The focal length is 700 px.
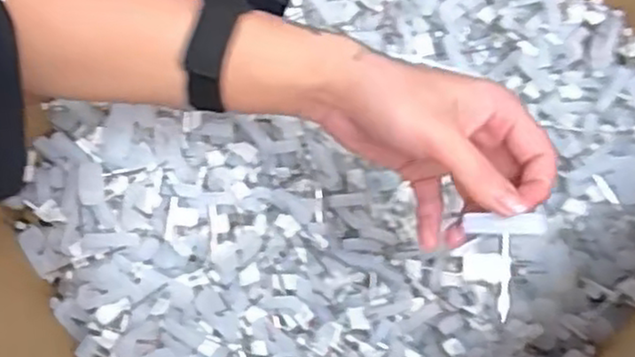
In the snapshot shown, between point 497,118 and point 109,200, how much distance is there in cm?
29.1

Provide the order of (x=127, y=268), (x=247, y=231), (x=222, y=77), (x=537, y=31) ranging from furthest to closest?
(x=537, y=31), (x=247, y=231), (x=127, y=268), (x=222, y=77)

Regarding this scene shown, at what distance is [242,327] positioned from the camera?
1.870 ft

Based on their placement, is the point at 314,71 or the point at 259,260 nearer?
the point at 314,71

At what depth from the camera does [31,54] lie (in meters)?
0.369

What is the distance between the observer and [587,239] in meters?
0.628

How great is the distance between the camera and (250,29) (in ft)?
1.260

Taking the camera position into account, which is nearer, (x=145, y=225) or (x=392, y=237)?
(x=145, y=225)

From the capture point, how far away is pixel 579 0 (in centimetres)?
63.1

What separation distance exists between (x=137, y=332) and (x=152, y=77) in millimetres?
205

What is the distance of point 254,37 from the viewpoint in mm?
385

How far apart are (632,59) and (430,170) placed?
0.309 metres

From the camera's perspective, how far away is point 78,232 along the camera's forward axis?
52.6cm

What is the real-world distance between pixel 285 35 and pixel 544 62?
1.077 ft

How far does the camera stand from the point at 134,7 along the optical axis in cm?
37.4

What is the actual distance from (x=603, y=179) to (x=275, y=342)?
0.306m

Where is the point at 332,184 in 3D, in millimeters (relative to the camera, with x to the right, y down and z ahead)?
(13, 5, 643)

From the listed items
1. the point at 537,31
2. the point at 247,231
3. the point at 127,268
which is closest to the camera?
the point at 127,268

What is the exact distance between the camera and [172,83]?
15.45 inches

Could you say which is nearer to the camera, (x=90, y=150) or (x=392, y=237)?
(x=90, y=150)

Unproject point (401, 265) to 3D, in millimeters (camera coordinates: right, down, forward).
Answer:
(76, 79, 656)

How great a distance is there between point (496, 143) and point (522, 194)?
0.125ft

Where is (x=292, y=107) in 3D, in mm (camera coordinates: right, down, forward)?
(-15, -41, 406)
